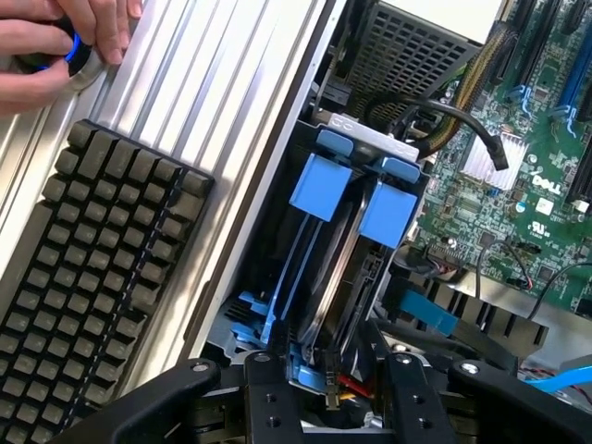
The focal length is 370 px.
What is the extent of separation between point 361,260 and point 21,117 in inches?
13.03

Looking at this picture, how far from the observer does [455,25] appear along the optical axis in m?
0.158

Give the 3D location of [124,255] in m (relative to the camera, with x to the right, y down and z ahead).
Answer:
(-0.134, 0.023, 0.283)

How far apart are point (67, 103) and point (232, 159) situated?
156 mm

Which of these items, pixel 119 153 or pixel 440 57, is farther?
pixel 119 153

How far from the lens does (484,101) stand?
30.2cm

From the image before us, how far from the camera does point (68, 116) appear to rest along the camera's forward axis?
0.320 m

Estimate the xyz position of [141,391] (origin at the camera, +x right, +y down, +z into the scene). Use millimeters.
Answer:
(-38, 41, 90)

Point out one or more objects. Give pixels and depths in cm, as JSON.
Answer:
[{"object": "disk", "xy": [344, 243], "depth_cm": 17.5}, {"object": "black keyboard", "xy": [92, 278], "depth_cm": 28.4}]

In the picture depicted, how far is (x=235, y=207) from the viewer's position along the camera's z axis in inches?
12.63

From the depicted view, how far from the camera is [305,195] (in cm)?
16.7

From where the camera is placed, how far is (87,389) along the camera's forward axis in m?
0.283

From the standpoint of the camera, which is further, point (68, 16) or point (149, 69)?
point (149, 69)

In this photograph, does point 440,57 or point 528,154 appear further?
point 528,154

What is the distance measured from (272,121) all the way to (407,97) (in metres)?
0.133

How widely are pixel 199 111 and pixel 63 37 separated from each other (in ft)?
0.361

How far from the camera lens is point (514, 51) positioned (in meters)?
0.300

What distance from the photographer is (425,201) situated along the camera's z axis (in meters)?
0.303
